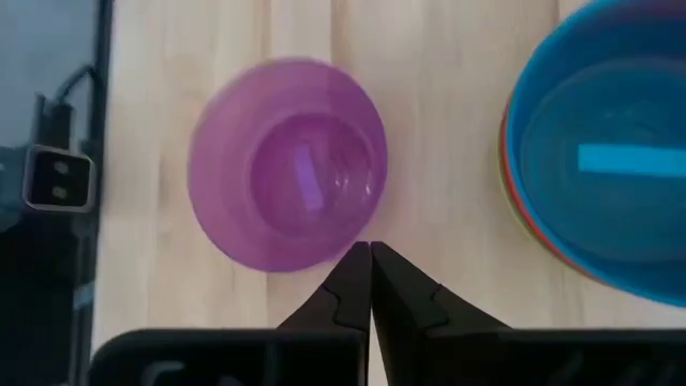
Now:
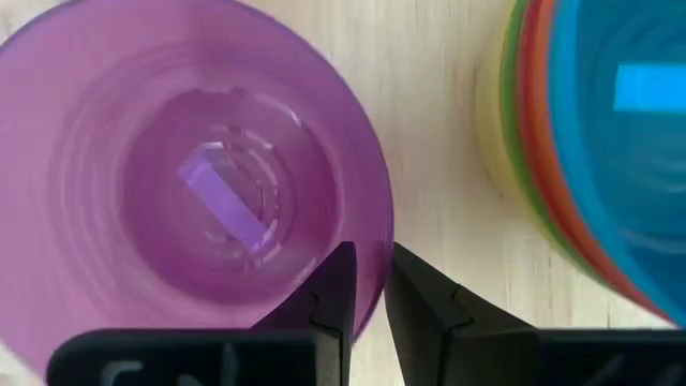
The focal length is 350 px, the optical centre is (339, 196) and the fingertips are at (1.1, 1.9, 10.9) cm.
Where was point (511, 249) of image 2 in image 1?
[535, 253]
